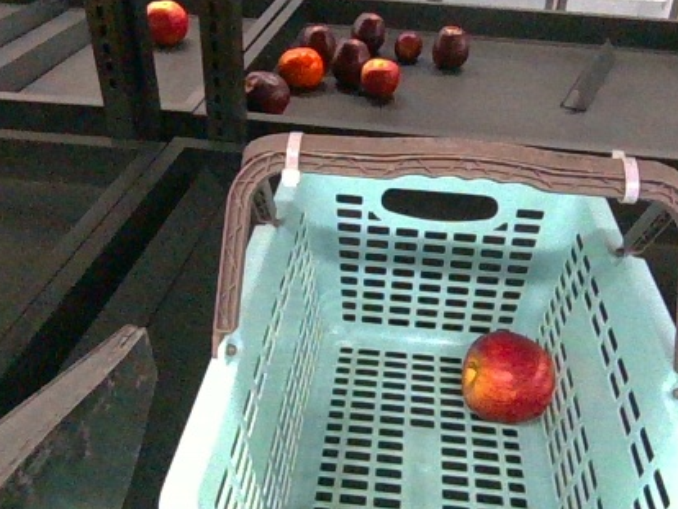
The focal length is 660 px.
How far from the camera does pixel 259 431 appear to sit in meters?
0.439

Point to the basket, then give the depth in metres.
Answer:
(325,333), 0.666 metres

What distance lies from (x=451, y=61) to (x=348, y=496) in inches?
40.33

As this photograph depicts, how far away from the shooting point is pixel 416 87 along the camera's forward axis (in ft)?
4.183

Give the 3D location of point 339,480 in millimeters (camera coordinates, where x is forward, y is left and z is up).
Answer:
(549, -1, -184)

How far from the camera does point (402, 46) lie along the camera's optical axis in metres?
1.365

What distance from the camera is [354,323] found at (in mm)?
674

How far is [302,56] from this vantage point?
3.915ft

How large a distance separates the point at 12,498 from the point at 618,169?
0.362 metres

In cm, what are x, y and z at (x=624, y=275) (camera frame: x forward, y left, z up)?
(46.2, -20.4, -1.5)

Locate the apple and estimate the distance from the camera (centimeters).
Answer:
(506, 375), 55.5 centimeters

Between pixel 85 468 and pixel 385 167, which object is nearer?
pixel 85 468

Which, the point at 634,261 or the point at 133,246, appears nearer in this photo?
the point at 634,261

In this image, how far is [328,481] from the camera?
55.3cm

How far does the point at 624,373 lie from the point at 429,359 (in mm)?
243

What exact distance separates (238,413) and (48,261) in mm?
387

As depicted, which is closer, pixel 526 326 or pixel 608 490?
pixel 608 490

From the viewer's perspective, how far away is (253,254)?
45.8cm

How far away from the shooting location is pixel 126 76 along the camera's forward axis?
2.850 ft
